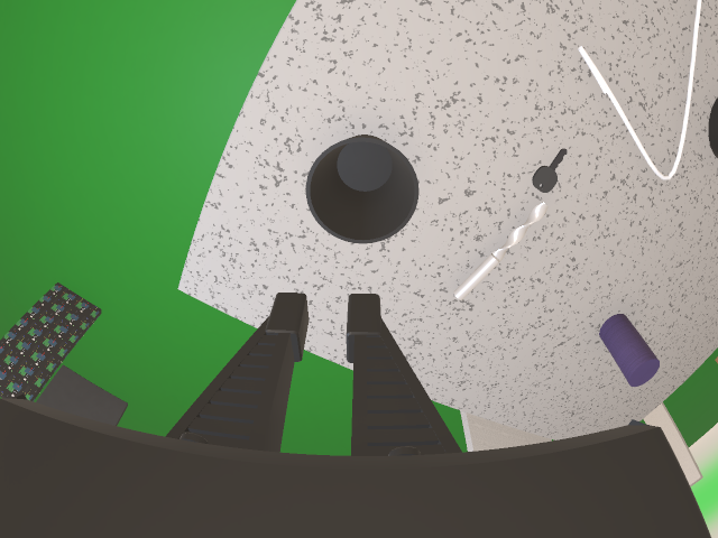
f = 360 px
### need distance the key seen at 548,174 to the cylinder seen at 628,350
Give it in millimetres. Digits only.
239

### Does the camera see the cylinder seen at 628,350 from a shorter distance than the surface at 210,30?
yep

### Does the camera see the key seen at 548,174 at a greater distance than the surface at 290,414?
nope

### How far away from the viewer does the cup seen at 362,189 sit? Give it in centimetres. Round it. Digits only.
32

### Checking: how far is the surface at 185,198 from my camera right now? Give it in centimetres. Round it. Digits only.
133

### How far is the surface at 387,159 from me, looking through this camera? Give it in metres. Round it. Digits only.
0.31

